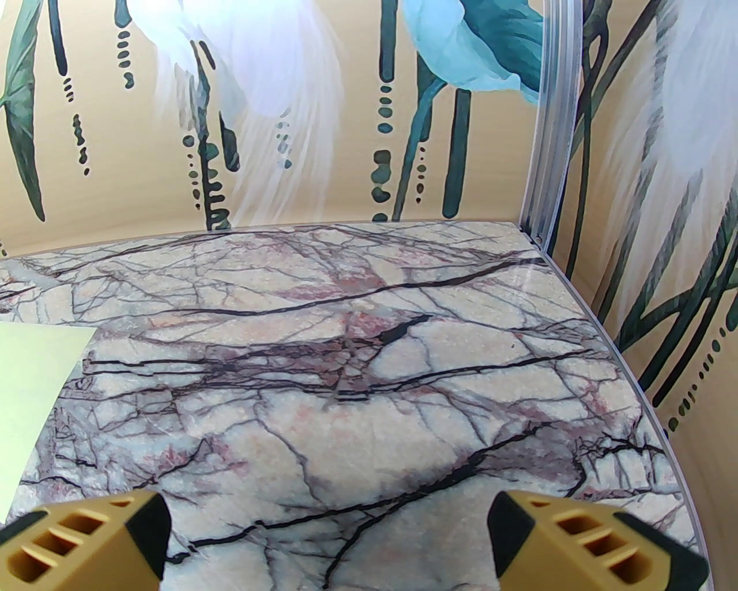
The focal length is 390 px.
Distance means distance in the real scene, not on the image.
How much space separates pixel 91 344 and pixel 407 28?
0.427 m

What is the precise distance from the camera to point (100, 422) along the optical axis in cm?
21.5

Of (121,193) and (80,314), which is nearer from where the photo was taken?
(80,314)

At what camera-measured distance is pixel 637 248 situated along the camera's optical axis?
0.925ft

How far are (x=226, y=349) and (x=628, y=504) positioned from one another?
296mm

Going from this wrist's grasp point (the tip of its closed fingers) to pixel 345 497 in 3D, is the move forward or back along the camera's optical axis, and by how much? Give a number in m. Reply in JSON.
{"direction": "forward", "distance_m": 0.093}

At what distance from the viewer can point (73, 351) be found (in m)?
0.266

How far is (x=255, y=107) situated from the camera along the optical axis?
0.370 metres

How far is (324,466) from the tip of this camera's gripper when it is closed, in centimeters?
11.8

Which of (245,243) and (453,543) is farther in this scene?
(245,243)

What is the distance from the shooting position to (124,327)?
0.290m

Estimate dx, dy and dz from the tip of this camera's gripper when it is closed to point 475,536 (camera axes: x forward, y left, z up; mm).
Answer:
(69, -70, -72)

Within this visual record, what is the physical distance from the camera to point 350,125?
1.278 feet

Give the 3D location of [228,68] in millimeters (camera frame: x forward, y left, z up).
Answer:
(340, 111, 241)

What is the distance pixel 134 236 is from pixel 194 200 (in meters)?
0.101

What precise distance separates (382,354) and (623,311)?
10.45 inches

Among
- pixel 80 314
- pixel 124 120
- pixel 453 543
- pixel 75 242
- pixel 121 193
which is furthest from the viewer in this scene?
pixel 75 242

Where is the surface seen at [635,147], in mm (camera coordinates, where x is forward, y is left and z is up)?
(259, -293, 147)

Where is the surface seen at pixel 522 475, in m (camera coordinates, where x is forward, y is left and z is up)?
(0.184, -0.108, -0.101)

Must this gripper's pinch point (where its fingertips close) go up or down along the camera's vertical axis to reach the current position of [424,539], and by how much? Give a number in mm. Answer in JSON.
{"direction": "down", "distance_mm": 71}

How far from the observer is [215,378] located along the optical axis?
0.251 meters

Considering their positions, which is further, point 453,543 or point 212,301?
point 212,301

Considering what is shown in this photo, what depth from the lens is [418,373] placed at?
25.0 centimetres

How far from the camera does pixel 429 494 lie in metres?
0.182

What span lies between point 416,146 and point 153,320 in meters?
0.327

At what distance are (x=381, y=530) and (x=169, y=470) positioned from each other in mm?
123

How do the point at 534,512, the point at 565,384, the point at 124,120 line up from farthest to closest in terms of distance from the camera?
the point at 124,120 → the point at 565,384 → the point at 534,512
